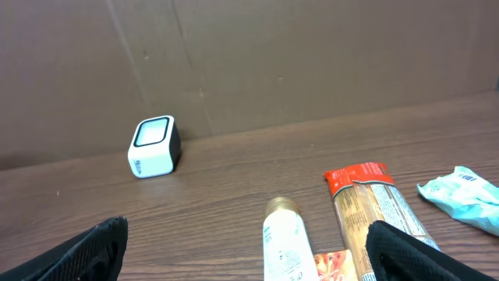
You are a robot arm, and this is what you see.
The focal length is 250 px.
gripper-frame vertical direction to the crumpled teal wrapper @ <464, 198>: Down.
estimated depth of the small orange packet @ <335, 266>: 23.7 centimeters.
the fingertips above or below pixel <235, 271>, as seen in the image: Above.
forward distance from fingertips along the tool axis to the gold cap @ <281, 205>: 16.4 centimeters.
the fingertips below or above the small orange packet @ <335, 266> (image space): Above.
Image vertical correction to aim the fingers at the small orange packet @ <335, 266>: Down.
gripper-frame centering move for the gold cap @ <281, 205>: 3.9 centimeters right / 12.1 centimeters down.
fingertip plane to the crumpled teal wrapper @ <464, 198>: 15.6 centimeters.
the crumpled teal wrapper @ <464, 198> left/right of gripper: Right.
